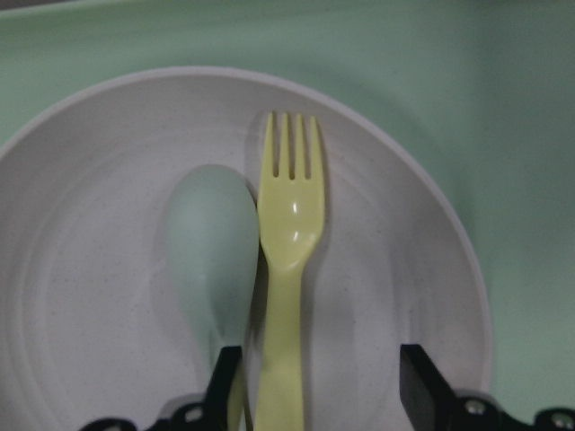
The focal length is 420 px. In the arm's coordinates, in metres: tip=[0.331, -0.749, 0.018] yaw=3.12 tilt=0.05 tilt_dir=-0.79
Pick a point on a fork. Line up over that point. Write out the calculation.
Fork: at (292, 193)
Where the gripper would land: (319, 352)
Gap right in the picture: about -0.009 m
Gap up in the picture: about 0.067 m
Picture right, in the arm's axes = (cos(yaw), sin(yaw)) = (cos(3.12), sin(3.12)) = (-1.000, 0.022)
Picture up, in the arm's axes = (-sin(yaw), cos(yaw)) = (-0.022, -1.000)
Move = gap right * picture right + gap up * picture up = -0.009 * (-1.000, 0.022) + 0.067 * (-0.022, -1.000) = (0.008, -0.067) m
Goal = tip + move = (0.331, -0.749) + (0.008, -0.067) = (0.339, -0.816) m
Length of the move = sqrt(0.008^2 + (-0.067)^2) = 0.067 m
Lined up already (within 0.02 m)? 0.067 >= 0.02, so no
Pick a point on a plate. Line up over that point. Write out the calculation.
Plate: at (96, 338)
Where the gripper would land: (319, 352)
Gap right in the picture: about -0.094 m
Gap up in the picture: about 0.007 m
Picture right, in the arm's axes = (cos(yaw), sin(yaw)) = (cos(3.12), sin(3.12)) = (-1.000, 0.022)
Picture up, in the arm's axes = (-sin(yaw), cos(yaw)) = (-0.022, -1.000)
Move = gap right * picture right + gap up * picture up = -0.094 * (-1.000, 0.022) + 0.007 * (-0.022, -1.000) = (0.094, -0.009) m
Goal = tip + move = (0.331, -0.749) + (0.094, -0.009) = (0.425, -0.758) m
Length of the move = sqrt(0.094^2 + (-0.009)^2) = 0.094 m
Lined up already (within 0.02 m)? 0.094 >= 0.02, so no
